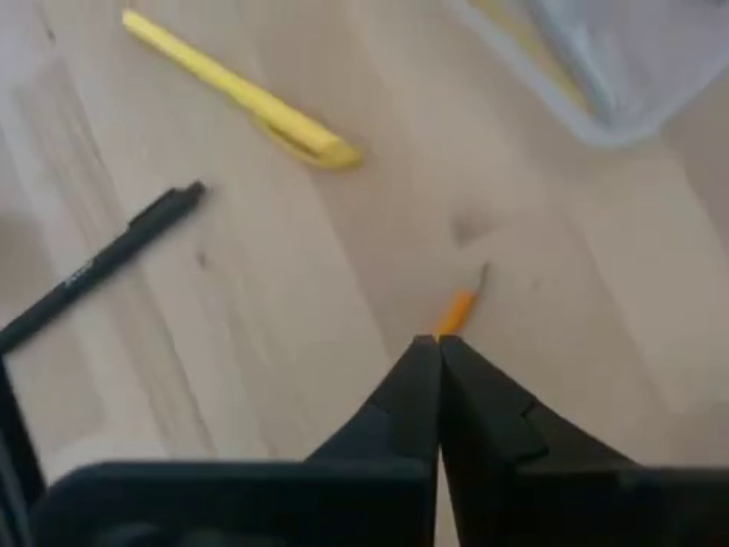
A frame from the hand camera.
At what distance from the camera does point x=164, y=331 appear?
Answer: 23.8cm
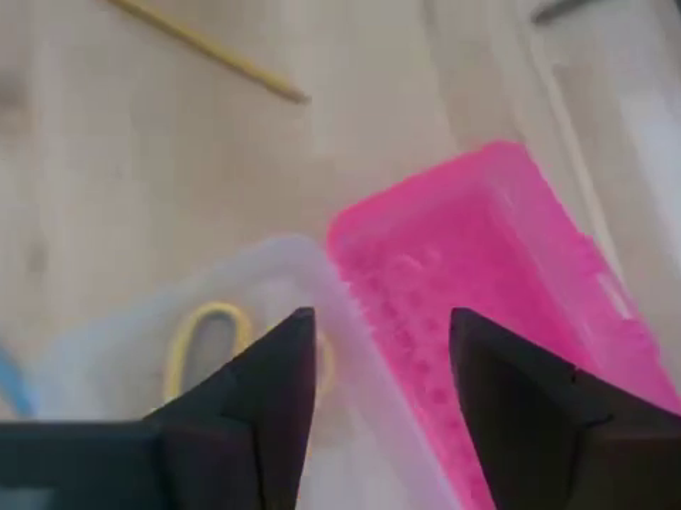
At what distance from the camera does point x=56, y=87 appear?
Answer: 23.3cm
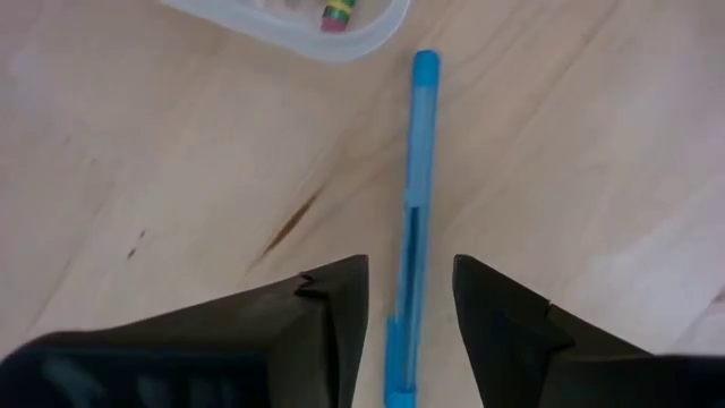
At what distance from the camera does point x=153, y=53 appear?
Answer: 11.0cm
